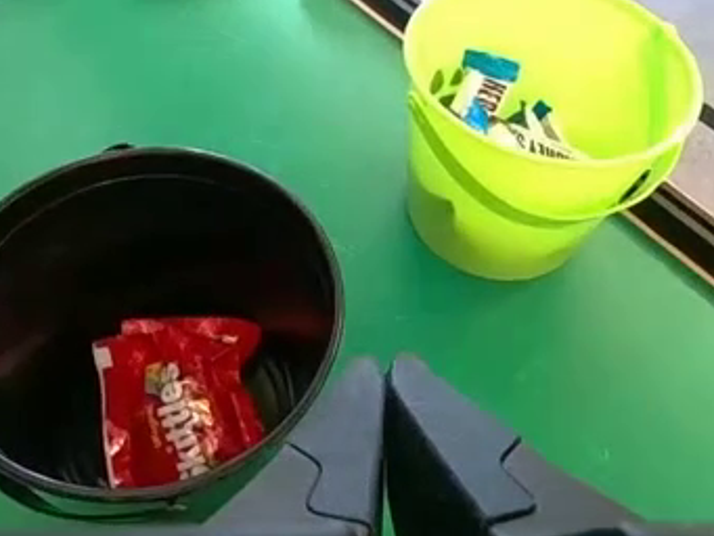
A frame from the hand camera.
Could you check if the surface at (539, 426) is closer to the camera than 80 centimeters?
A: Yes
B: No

A

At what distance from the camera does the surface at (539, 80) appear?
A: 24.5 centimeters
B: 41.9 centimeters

B

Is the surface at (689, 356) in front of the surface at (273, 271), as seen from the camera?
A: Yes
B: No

B

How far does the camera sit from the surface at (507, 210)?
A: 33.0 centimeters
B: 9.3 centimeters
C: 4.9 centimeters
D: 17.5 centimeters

A

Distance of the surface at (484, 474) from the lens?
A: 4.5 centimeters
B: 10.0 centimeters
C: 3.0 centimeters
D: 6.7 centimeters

D

